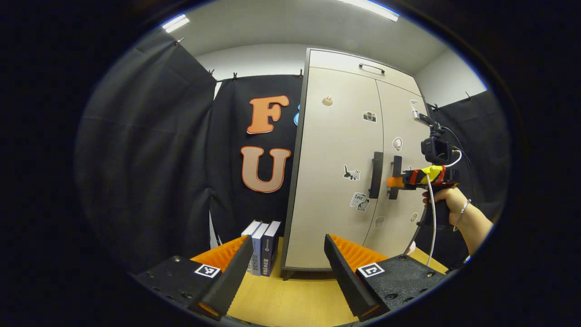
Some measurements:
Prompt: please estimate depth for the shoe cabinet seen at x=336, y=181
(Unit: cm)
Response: approximately 40.2 centimeters

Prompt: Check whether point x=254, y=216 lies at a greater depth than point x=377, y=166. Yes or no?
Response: yes

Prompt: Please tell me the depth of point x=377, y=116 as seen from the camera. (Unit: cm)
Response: approximately 39.5 centimeters

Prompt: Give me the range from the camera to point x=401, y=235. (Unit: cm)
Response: approximately 37.7 centimeters

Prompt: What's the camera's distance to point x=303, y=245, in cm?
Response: approximately 40.8 centimeters

